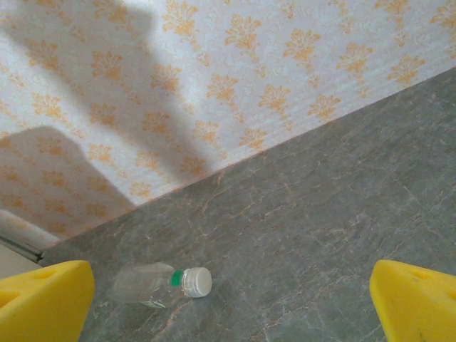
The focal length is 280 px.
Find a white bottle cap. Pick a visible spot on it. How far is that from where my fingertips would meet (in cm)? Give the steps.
Where the fingertips would meet: at (231, 273), depth: about 9.3 cm
White bottle cap: at (197, 284), depth: about 38.5 cm
Forward = object depth - fingertip depth = 38.5 - 9.3 = 29.2 cm
Right of the fingertips: about -4.7 cm
Down from the fingertips: about 12.6 cm
Total distance = sqrt(forward^2 + right^2 + down^2) = sqrt(29.2^2 + (-4.7)^2 + 12.6^2) = 32.1 cm
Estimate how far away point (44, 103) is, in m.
0.484
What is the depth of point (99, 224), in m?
0.695
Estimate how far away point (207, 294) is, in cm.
41.5
